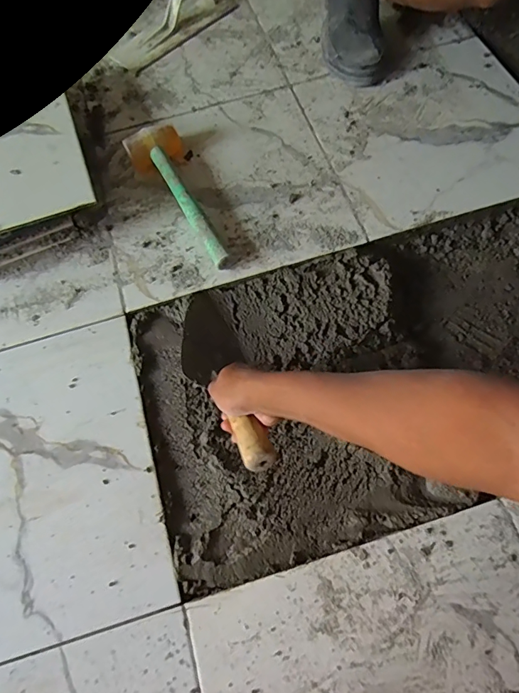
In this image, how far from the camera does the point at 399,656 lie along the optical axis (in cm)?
47.1

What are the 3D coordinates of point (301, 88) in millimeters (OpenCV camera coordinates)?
(83, -509, 839)

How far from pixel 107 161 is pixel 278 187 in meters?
0.330

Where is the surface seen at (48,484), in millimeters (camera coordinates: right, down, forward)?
(-278, 181, 562)

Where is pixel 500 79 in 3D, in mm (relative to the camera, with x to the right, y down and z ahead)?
(460, -510, 815)

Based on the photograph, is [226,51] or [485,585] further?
[226,51]

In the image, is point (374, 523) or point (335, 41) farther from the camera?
point (335, 41)

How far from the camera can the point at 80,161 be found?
0.672m

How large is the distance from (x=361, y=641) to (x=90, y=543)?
1.108 ft

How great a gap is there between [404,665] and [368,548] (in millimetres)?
117

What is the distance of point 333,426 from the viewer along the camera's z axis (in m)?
0.386

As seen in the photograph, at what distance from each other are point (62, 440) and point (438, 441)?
0.486m

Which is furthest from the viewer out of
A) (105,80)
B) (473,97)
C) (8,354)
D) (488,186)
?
(105,80)

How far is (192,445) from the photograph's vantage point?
23.00 inches

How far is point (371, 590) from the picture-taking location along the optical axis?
49.7 cm

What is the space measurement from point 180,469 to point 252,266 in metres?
0.323

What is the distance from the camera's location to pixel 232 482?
55.5cm

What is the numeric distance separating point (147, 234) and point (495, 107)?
2.202 feet

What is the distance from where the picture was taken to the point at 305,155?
76.6 cm

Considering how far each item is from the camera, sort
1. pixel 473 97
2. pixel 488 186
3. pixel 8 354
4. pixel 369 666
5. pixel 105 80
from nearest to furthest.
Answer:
pixel 369 666
pixel 8 354
pixel 488 186
pixel 473 97
pixel 105 80

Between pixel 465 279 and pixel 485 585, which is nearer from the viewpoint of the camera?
pixel 485 585

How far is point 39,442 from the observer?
1.917 ft

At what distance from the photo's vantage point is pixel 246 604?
19.62 inches
